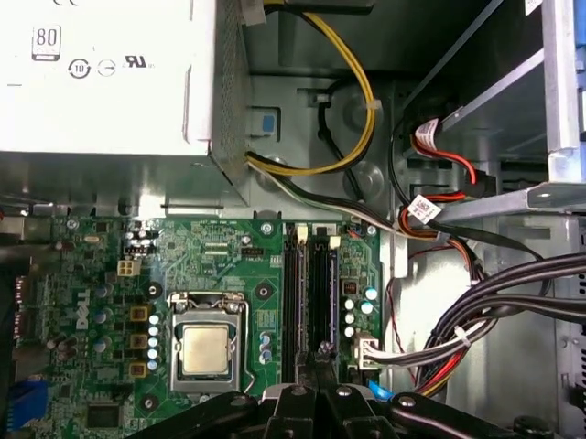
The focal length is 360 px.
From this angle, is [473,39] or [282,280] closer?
[473,39]

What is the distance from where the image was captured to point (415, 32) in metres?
0.205

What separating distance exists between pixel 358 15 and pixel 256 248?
0.149 metres

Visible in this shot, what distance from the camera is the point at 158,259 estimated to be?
0.808ft

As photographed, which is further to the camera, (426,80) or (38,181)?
(426,80)

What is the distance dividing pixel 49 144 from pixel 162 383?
0.186 metres

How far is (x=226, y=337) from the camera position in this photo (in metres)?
0.239

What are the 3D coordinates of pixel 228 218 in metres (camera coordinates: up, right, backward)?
(0.004, -0.044, -0.250)

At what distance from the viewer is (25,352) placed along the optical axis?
0.230 meters

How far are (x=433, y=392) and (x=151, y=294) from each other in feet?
0.602

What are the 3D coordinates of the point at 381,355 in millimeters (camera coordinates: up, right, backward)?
(-78, 53, -215)

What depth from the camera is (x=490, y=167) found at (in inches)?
10.39

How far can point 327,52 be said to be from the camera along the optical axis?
9.19 inches

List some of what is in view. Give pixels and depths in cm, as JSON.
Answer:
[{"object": "CPU socket", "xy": [206, 349], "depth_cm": 23.8}]

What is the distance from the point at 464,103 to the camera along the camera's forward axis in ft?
0.584

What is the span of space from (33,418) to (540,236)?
13.62 inches

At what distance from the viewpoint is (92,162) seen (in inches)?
4.83

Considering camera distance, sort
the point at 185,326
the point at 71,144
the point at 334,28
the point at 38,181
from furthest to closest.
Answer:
1. the point at 185,326
2. the point at 334,28
3. the point at 38,181
4. the point at 71,144
